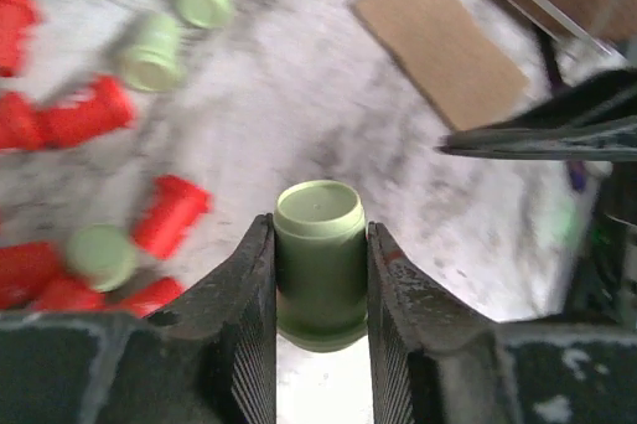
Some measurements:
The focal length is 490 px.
Operator: Which direction, left or right, aligns the end effector with the red pod @ (x=180, y=203)?
Robot: left
Operator: With 20 cm more along my pointing direction, would I still be short of the red pod @ (x=180, y=203)? True or false?
Robot: false
